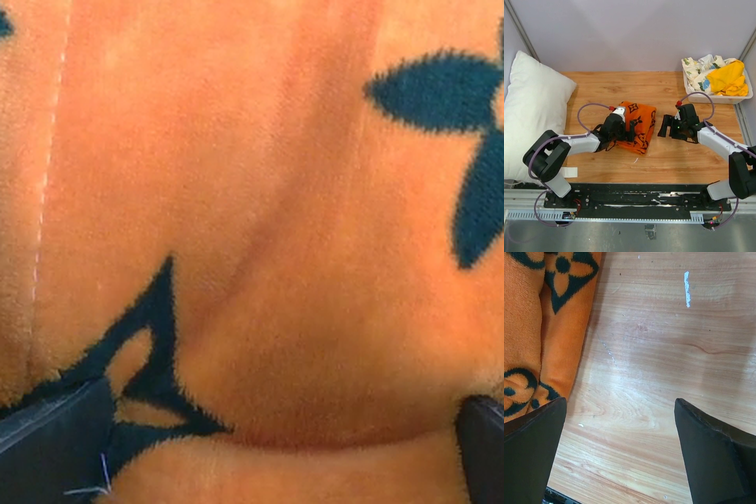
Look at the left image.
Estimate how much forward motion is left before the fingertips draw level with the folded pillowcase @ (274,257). 0.8 cm
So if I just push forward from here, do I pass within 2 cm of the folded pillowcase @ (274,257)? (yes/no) no
